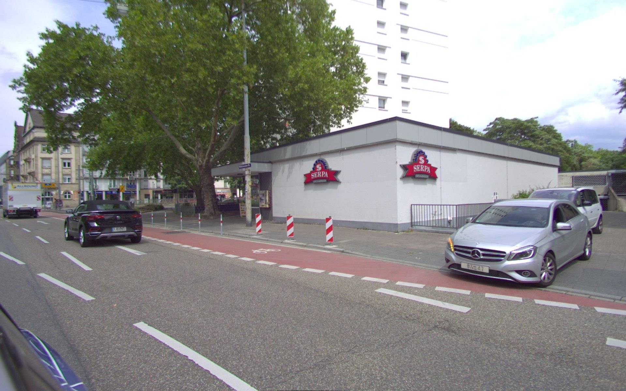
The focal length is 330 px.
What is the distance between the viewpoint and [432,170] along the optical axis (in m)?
14.1

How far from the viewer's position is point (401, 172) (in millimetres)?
12897

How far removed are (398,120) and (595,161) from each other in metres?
72.3

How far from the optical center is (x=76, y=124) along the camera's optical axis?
22.2 meters

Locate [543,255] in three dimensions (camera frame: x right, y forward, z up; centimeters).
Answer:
(405, 559, -103)

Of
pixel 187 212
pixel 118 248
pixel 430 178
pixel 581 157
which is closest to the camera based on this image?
pixel 118 248

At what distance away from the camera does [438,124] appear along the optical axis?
14406 millimetres

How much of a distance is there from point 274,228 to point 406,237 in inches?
239

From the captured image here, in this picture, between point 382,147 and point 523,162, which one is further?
point 523,162

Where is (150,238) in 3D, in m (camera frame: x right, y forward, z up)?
(-5.29, 10.91, -1.43)

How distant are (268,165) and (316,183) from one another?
4251 millimetres

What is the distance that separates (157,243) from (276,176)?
31.9 feet

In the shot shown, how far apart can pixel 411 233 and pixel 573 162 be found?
61175mm

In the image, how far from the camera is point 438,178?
14710 millimetres

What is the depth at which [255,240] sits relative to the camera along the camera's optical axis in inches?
449

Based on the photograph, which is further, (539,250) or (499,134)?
(499,134)

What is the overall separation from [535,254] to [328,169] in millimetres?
10749

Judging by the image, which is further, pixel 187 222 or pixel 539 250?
pixel 187 222

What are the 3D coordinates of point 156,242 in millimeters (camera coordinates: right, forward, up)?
(-5048, 10790, -1554)

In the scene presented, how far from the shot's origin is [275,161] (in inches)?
767

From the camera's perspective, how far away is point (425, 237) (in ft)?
36.1

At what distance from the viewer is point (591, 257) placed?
7.25 m

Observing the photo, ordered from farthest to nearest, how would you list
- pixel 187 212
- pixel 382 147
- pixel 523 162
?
pixel 187 212, pixel 523 162, pixel 382 147
